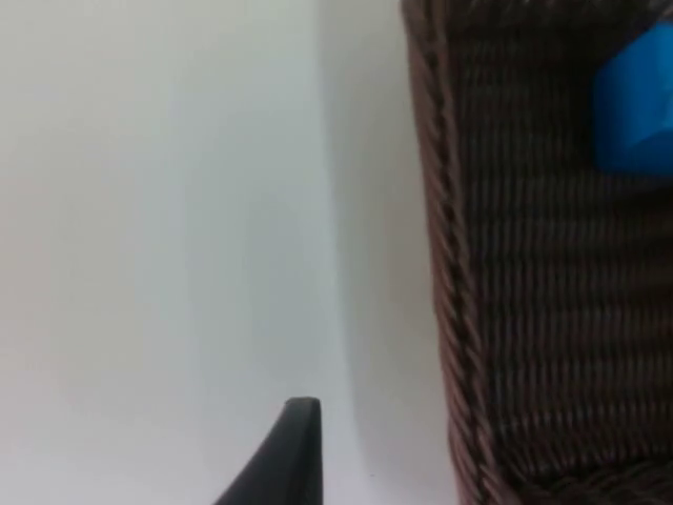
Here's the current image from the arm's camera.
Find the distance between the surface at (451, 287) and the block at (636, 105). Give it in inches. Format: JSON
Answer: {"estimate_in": 5.1}
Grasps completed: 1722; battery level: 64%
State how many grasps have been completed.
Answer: 1722 grasps
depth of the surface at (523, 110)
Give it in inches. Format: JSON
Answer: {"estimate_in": 13.7}
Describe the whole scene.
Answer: A dark brown woven basket sits on a plain, pale surface, running off the right side of the view. A blue block lies inside the basket near the right edge. A dark, blurry gripper finger pokes in at the bottom.
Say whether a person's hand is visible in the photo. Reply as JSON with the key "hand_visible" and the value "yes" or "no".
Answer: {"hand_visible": "no"}
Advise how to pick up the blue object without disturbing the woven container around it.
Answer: Grip it from above, clear of the rim.
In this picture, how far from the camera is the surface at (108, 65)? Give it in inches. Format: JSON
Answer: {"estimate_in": 12.9}
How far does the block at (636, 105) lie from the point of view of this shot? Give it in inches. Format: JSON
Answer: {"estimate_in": 11.8}
